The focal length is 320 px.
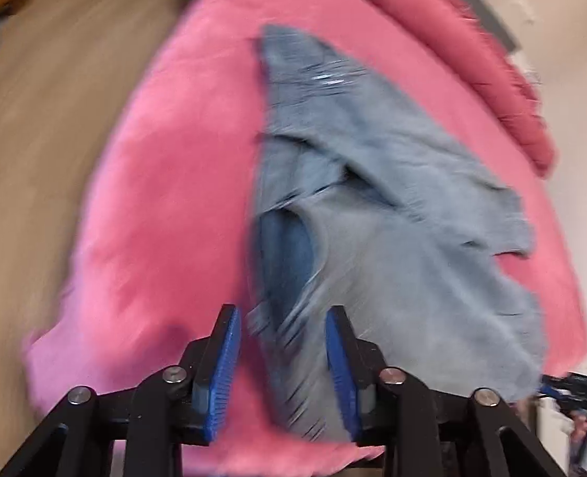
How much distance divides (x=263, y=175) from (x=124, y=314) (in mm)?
143

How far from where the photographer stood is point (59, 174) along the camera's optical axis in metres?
0.565

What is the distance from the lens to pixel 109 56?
75.9cm

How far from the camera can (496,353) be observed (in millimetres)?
328

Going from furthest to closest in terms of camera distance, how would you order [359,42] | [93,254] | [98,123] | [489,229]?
[98,123], [359,42], [489,229], [93,254]

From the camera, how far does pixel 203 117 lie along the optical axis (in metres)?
0.243

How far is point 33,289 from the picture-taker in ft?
1.502

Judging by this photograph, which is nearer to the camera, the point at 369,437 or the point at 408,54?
the point at 369,437

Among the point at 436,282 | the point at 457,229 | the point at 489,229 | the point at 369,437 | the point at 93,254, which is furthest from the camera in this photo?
the point at 489,229

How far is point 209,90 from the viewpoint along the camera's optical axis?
261 mm

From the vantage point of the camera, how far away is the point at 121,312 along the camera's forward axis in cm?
14.9

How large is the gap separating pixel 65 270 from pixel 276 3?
622mm

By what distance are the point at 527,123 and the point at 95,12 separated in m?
1.796

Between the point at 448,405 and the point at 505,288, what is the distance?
1.355ft

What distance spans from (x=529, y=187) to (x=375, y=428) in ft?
3.841

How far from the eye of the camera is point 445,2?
2.595 feet

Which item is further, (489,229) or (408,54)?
(408,54)

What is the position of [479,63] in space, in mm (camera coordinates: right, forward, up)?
(666, 869, 609)

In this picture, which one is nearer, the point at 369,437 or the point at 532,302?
the point at 369,437

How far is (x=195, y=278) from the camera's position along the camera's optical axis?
0.181m

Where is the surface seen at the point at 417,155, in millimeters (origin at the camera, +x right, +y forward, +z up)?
(150, 358, 98)

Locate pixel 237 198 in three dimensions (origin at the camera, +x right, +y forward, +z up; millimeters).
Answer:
(-39, 222, 28)

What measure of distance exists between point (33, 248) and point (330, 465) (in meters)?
0.634
